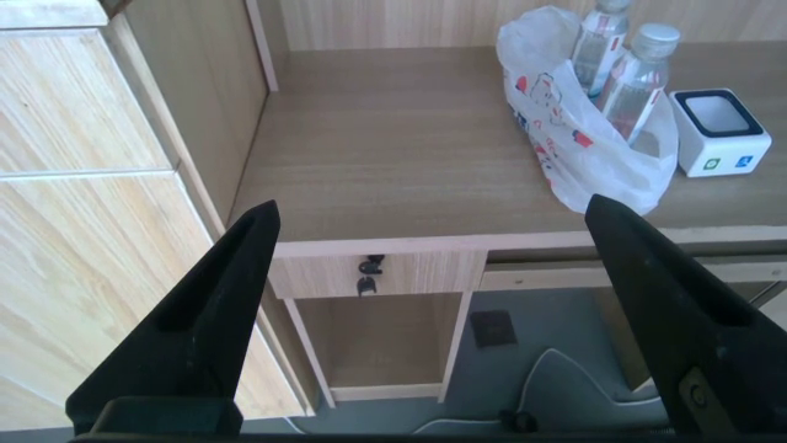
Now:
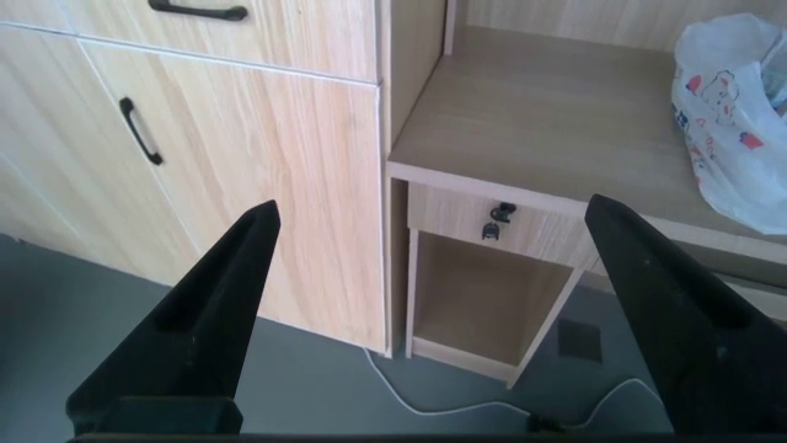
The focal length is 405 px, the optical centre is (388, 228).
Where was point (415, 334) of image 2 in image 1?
[331, 385]
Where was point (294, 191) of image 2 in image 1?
[124, 298]
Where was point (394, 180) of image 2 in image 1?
hidden
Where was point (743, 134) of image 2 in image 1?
[575, 133]
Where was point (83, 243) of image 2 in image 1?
out of view
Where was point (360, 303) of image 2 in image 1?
[258, 381]
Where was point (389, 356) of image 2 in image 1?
[311, 414]
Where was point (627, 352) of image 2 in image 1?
[536, 326]
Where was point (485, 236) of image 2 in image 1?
[361, 291]
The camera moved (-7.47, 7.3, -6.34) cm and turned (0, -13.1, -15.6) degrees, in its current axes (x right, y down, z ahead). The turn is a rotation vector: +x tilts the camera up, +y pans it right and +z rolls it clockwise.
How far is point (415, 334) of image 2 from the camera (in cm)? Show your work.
In image 1: (331, 385)
Lens distortion: small
With the camera's turn undone = (331, 385) rotated by (0, 13.1, 15.6) degrees = (383, 374)
Disparity in y = 374 - 334 = 40 px
Pixels from centre = 374 - 228 = 146 px
Depth = (focal length * move down - pixels from centre * move ahead) / disparity = (405 * 7.3 - 146 * (-6.34)) / 40 = (2956.5 - (-925.64)) / 40 = 3882.14 / 40 = 97.1 cm
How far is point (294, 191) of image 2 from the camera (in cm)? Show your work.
In image 1: (124, 298)
Lens distortion: small
With the camera's turn undone = (124, 298) rotated by (0, 13.1, 15.6) degrees = (232, 236)
Disparity in x = 232 - 294 = -62 px
Pixels from centre = 232 - 388 = -156 px
Depth = (focal length * move right - pixels from centre * move ahead) / disparity = (405 * (-7.47) - (-156) * (-6.34)) / (-62) = (-3025.35 - 989.04) / (-62) = -4014.39 / (-62) = 64.7 cm
